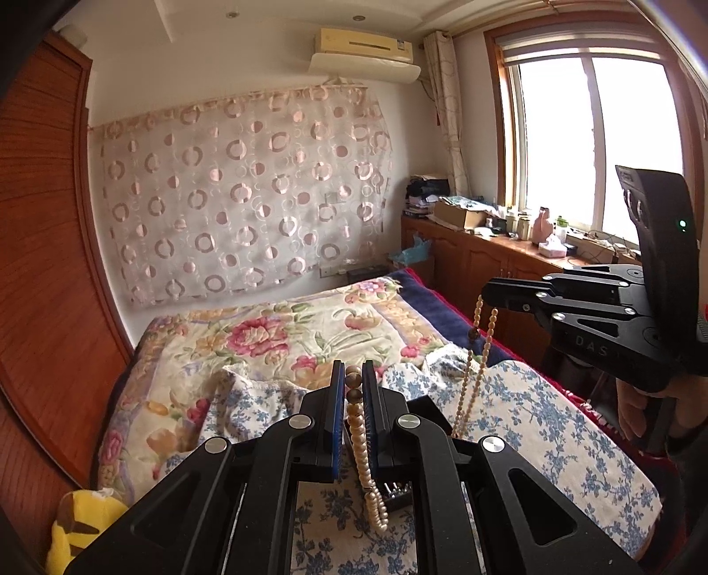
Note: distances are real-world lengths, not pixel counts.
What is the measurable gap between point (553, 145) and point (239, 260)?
2423 millimetres

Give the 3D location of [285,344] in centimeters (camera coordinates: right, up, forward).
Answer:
(-27.4, -17.6, 106.6)

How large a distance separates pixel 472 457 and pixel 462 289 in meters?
1.86

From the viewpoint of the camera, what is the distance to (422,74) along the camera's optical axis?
1733mm

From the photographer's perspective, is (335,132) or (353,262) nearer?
(335,132)

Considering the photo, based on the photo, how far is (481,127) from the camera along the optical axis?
5.285 ft

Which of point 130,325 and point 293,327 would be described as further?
point 130,325

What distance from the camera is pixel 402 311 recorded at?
4.131ft

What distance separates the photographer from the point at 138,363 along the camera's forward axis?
863 mm

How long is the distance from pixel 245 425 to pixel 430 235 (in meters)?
1.81

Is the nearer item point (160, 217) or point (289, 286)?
point (160, 217)

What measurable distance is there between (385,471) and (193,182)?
2.04 m

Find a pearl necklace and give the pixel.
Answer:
(369, 477)

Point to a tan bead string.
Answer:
[483,362]

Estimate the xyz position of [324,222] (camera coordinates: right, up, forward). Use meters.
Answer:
(-0.224, 0.609, 2.038)

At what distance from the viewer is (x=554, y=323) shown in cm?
11.8

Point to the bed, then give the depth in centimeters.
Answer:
(522, 424), 34.1 centimeters

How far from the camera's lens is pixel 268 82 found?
1.43 meters

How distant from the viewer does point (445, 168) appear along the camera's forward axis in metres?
2.05

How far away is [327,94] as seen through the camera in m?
1.61
